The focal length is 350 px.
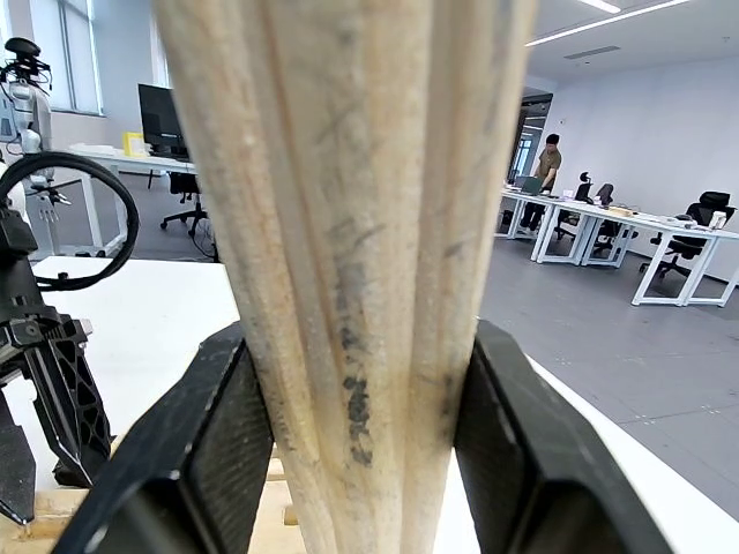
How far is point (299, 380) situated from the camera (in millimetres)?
67

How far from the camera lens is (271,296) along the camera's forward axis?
6.1 cm

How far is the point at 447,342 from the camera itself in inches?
2.52

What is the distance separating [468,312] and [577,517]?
0.112 feet

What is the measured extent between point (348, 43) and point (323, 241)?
0.121ft

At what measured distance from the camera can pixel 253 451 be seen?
2.62 inches

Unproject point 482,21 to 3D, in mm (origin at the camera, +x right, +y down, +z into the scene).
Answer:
(21, -49, 62)

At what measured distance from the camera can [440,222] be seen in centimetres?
5.7

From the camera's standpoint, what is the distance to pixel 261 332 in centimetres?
6.3

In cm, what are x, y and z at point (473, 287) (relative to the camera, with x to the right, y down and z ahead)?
(2.0, -0.2, 6.4)

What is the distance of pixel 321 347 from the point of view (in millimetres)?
65

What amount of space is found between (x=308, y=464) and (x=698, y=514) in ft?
1.270

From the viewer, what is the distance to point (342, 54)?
0.064 meters

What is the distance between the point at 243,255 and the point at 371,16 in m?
0.049

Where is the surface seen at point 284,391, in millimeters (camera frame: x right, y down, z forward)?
(-15, 18, 68)

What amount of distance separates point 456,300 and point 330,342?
0.024 meters

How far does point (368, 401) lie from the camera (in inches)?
2.71
